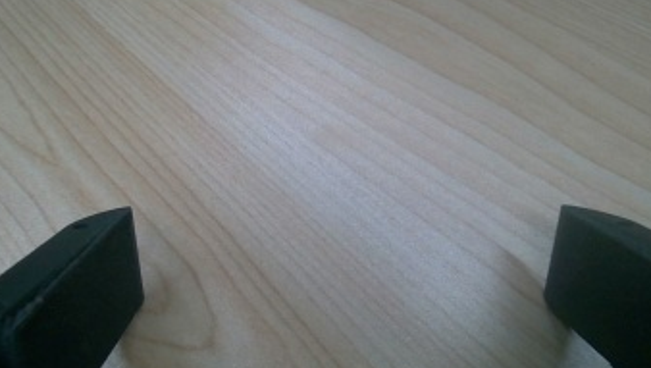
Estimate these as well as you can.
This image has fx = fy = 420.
(1) Is the point at x=347, y=357 further away from the camera than the point at x=257, y=172? Return a boolean.
Solution: false
(2) Looking at this photo, what's the depth of the point at x=93, y=195 in centimeters?
Solution: 13.4
(3) Camera-to-point at x=168, y=228 range in centimeters?
Solution: 13.0
(4) Tell me the distance from the viewpoint to the point at x=341, y=137. Report lengths in centimeters.
Solution: 14.9
(5) How far from the camera would you say the point at x=467, y=135 is in centimeters?
Solution: 15.2
(6) The point at x=438, y=245 — depth in centimeters?
Solution: 13.3
(7) how far is the point at x=168, y=228 from the point at x=467, y=135 in real life
Report lengths in centimeters.
Solution: 10.7
